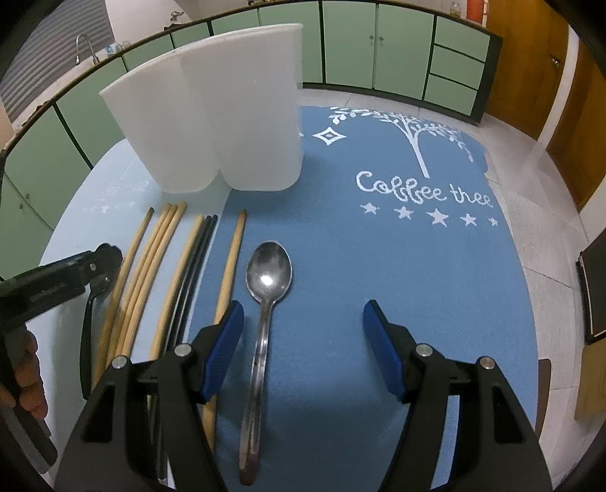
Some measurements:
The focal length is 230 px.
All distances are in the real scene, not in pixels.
| Euclidean the point at (318, 107)–the point at (501, 216) | 241 millimetres |
| camera range to the chopsticks at (155, 259) | 149 millimetres |
| the point at (191, 188) depth | 188 millimetres |
